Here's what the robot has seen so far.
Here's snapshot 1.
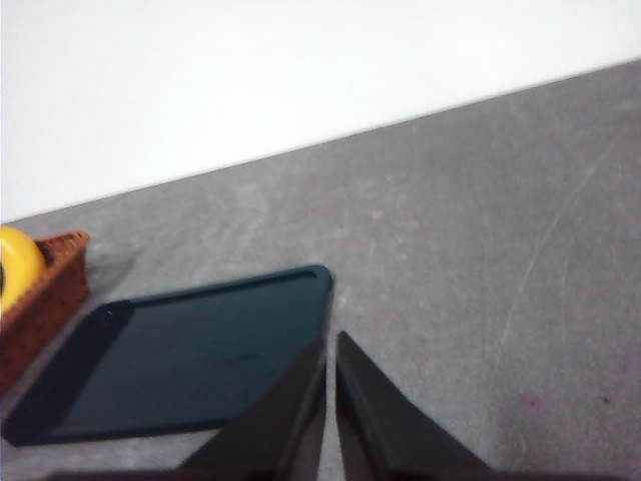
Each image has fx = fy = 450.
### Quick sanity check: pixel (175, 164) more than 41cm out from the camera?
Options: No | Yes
Yes

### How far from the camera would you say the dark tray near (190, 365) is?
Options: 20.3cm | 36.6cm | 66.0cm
36.6cm

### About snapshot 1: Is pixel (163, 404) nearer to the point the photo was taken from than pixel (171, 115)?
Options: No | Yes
Yes

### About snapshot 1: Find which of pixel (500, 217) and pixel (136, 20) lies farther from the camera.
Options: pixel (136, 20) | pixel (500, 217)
pixel (136, 20)

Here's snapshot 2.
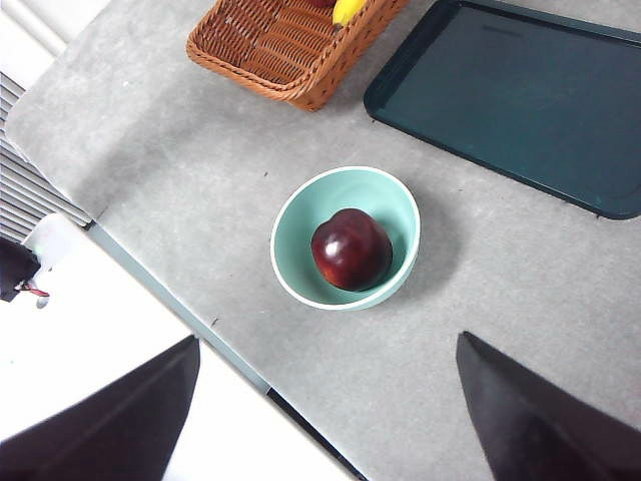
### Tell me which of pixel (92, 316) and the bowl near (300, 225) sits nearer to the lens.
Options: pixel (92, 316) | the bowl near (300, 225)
the bowl near (300, 225)

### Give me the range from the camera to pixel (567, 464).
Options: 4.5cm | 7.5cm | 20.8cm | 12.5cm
7.5cm

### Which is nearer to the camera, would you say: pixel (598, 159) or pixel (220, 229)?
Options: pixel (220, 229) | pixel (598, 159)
pixel (598, 159)

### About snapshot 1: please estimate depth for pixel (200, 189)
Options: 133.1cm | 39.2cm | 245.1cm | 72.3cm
72.3cm

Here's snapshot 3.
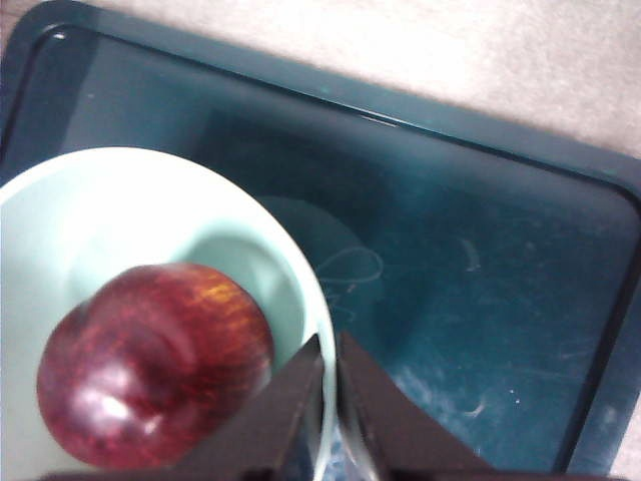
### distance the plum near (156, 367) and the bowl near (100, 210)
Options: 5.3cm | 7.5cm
5.3cm

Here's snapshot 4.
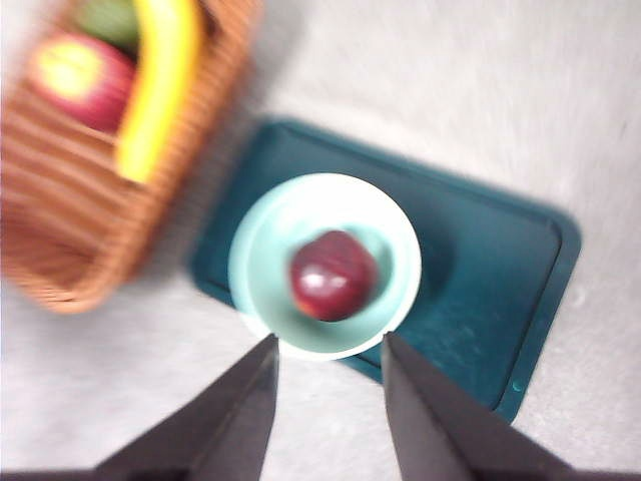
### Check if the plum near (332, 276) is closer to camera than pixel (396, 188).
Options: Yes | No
Yes

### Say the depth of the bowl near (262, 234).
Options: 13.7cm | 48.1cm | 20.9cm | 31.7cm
31.7cm

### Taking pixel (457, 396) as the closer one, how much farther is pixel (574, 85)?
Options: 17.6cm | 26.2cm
26.2cm

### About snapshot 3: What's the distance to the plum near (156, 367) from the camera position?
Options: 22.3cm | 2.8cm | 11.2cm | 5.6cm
11.2cm

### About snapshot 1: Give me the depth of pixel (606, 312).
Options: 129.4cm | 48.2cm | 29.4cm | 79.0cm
29.4cm

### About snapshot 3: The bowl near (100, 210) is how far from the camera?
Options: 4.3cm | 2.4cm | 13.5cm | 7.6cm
13.5cm

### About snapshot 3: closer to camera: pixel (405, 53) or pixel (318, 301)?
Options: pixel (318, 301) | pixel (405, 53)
pixel (318, 301)

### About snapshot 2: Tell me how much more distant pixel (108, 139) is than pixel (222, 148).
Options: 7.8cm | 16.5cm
7.8cm

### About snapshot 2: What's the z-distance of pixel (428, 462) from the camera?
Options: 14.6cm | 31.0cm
31.0cm

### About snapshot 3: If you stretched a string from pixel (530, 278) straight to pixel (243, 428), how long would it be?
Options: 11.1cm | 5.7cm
11.1cm

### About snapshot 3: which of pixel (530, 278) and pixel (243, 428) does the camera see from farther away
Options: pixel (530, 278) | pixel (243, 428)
pixel (530, 278)

